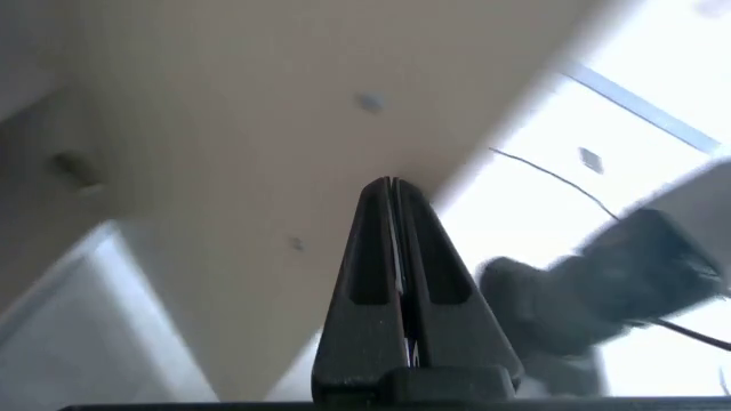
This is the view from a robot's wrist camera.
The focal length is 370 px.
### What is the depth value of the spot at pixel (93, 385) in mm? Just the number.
579

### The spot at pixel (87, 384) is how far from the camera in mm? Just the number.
576

